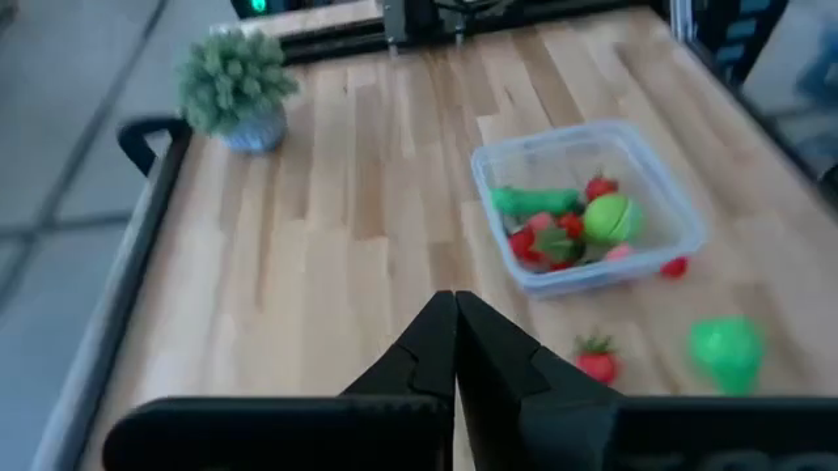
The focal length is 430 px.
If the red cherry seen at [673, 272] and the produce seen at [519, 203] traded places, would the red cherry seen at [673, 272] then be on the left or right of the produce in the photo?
left
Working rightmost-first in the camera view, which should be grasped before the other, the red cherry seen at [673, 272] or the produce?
the red cherry
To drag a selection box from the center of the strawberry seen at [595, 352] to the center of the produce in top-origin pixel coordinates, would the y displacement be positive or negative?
negative
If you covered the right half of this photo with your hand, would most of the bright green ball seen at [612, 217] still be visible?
no
